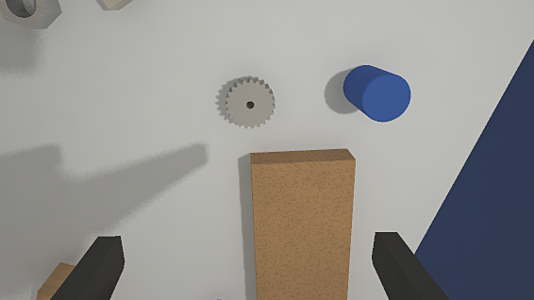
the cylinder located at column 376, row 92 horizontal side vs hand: right
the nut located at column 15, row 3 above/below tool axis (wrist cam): up by 8.1 cm
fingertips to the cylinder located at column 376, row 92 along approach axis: 11.6 cm
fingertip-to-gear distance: 14.0 cm
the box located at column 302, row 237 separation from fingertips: 17.7 cm
